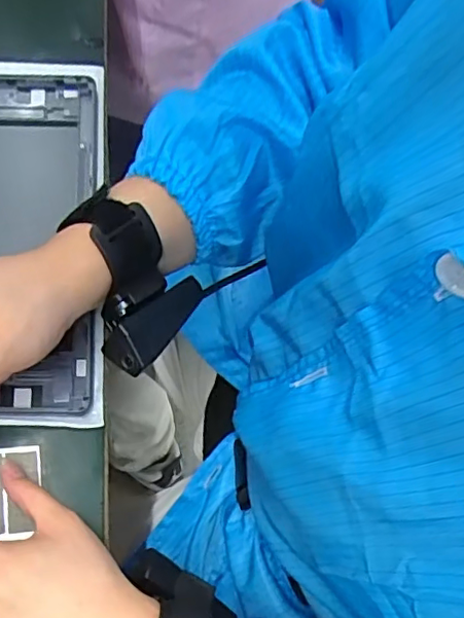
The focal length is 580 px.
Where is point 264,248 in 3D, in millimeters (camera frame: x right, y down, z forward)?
(18, -34, 418)

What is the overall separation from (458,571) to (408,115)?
169 mm

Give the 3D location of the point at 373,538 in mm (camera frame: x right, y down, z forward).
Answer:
(60, 99, 245)

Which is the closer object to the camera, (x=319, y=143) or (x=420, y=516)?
(x=420, y=516)

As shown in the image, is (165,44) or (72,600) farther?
(165,44)

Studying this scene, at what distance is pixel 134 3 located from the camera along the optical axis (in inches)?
30.83

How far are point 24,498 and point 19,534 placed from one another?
0.100 ft

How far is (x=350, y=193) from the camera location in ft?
0.94

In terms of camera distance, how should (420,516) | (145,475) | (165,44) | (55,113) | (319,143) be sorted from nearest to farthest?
1. (420,516)
2. (319,143)
3. (55,113)
4. (165,44)
5. (145,475)

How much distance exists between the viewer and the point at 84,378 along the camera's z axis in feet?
1.18

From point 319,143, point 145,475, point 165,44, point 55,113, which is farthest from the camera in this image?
point 145,475

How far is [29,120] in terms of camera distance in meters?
0.45

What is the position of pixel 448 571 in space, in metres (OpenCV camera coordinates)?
(0.078, 0.096, 0.209)

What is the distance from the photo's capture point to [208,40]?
0.81m

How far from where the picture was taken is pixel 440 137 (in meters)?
0.24

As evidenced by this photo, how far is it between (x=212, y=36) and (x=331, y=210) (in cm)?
57.3

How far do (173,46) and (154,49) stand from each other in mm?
23

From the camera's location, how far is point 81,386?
0.36m

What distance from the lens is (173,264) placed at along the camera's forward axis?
38.6cm

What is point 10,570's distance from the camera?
25.0cm

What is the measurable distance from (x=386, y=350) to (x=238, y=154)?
0.536ft

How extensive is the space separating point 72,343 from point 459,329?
0.23 metres

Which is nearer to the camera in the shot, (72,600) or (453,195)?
(453,195)
